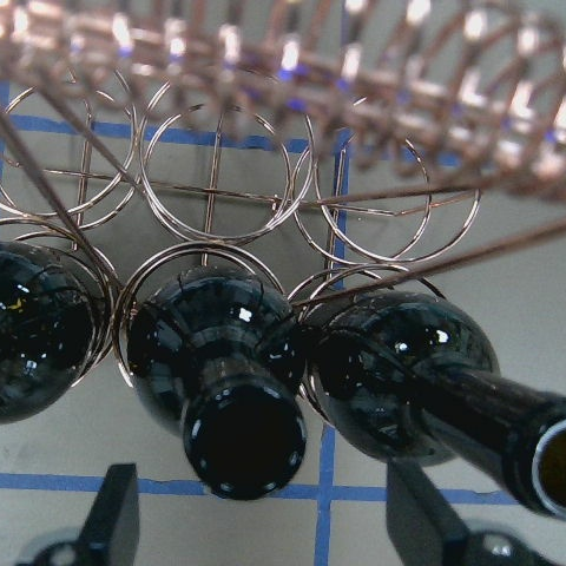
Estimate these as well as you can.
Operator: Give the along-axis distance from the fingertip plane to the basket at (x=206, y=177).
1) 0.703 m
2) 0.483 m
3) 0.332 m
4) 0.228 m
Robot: 4
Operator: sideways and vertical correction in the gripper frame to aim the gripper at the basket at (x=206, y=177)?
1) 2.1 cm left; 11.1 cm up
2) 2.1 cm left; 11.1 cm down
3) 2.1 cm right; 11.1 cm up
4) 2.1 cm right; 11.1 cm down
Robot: 1
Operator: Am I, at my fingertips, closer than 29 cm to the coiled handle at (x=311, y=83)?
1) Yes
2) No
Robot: 1
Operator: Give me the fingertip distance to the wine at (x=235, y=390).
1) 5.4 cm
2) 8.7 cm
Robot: 1
